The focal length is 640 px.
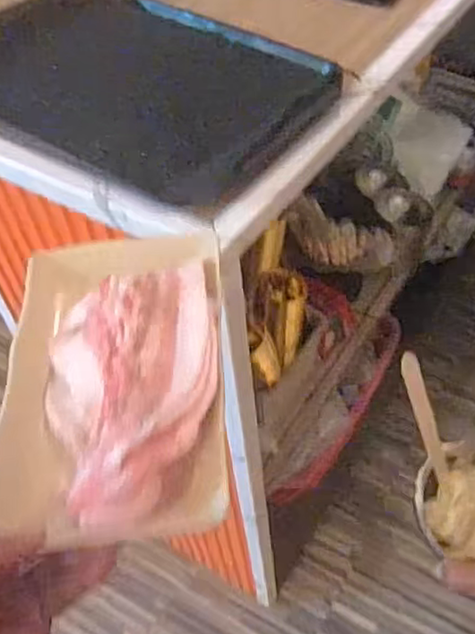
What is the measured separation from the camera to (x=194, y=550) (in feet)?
4.484

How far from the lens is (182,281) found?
40.4 centimetres

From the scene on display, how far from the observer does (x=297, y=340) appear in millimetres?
998

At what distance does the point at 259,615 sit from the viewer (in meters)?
1.302

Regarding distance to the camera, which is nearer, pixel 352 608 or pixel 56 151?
pixel 56 151

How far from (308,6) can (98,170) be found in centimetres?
43.3

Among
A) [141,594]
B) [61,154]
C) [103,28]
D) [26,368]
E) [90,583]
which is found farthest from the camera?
[141,594]

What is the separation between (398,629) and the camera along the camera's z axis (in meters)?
1.268

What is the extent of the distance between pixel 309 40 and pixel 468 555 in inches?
26.18

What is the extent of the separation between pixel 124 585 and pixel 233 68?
3.531ft

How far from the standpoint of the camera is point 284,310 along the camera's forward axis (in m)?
0.959

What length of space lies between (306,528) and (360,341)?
0.496 meters

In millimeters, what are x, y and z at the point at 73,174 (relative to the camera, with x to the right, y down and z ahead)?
(-157, -139, 645)

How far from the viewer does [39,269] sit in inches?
17.24

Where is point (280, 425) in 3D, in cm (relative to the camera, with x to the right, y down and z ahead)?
(7.1, 17.2, 100.8)

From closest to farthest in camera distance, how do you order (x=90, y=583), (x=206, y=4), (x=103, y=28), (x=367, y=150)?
(x=90, y=583), (x=103, y=28), (x=206, y=4), (x=367, y=150)

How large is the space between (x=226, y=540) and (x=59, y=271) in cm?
107.0

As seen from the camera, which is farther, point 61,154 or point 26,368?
point 61,154

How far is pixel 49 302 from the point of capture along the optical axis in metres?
0.417

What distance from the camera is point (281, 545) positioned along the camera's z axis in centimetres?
139.0

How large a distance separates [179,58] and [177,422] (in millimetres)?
551

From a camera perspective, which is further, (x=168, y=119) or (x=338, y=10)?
(x=338, y=10)

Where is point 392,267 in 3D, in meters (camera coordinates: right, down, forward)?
(0.287, -0.091, 1.154)
